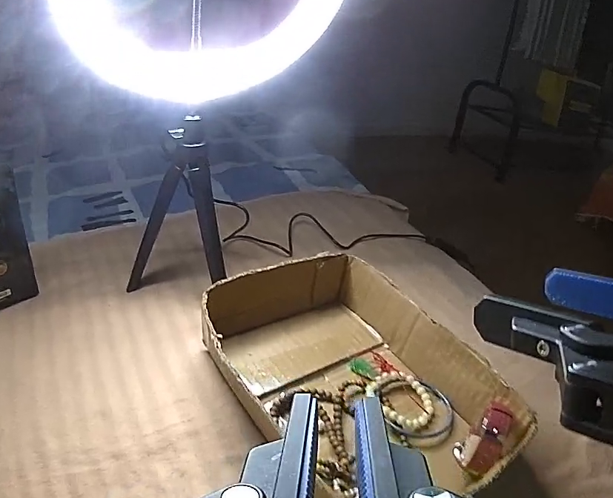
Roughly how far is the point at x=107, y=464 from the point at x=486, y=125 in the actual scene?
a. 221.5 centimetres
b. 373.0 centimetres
a.
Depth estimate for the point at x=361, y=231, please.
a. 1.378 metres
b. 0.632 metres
b.
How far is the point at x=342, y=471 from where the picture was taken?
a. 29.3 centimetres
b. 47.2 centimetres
a.
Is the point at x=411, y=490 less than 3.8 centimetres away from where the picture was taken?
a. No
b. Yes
a.
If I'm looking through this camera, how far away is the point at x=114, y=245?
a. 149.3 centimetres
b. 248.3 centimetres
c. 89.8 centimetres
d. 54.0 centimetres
d.
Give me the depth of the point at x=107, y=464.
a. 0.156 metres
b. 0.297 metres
b.
